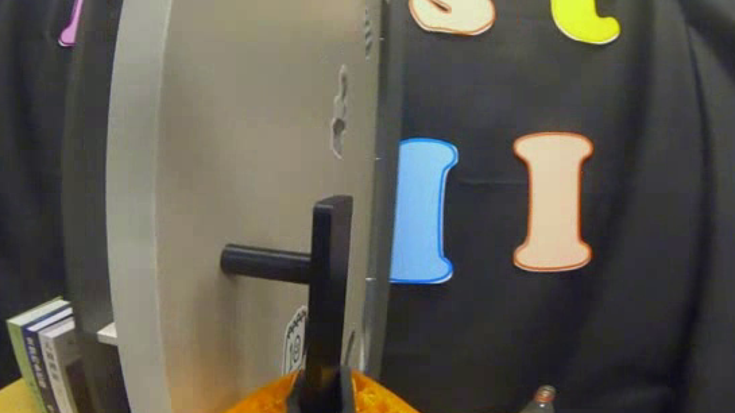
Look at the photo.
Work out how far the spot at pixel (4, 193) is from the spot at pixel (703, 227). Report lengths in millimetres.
1590 mm
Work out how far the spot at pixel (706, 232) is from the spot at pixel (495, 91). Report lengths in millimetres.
572 mm
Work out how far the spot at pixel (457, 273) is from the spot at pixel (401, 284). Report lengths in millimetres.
112 mm
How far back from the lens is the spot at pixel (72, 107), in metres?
0.425 m
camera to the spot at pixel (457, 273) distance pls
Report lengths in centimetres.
83.6 cm
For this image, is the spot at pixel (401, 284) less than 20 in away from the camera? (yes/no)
no
